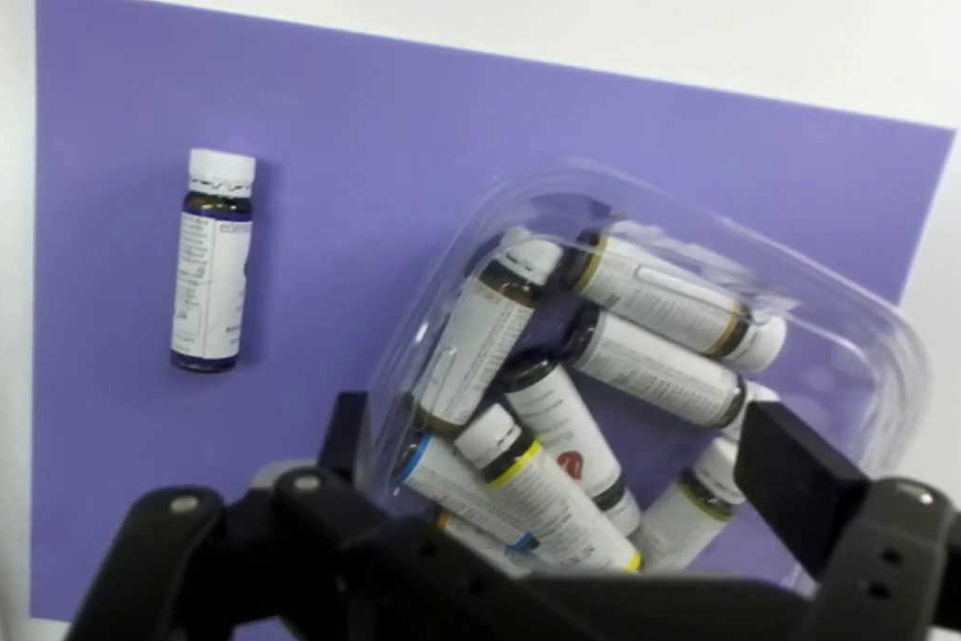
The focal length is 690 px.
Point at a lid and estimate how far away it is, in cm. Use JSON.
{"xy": [531, 257], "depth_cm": 23.5}
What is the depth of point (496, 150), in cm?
25.0
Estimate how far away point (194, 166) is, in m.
0.24
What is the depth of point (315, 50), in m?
0.24
